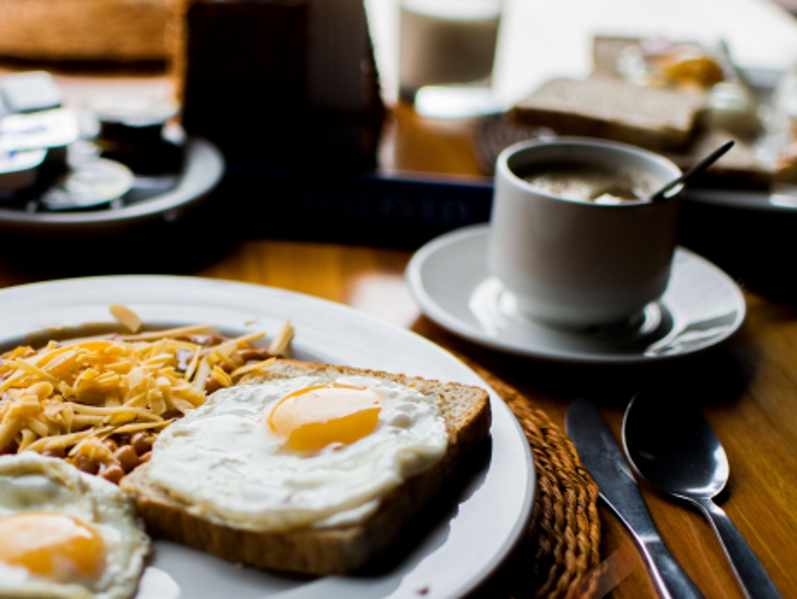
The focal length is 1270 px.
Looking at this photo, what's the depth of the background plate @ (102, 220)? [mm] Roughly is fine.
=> 597 mm
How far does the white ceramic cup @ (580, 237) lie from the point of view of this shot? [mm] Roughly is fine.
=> 537 mm
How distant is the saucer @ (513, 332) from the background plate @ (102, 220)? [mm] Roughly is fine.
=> 198 mm
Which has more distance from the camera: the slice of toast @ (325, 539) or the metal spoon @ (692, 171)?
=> the metal spoon
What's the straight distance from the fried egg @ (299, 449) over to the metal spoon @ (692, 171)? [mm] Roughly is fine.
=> 215 mm
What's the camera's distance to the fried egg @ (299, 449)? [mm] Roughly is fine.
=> 446 mm
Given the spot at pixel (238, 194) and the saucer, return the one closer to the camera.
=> the saucer
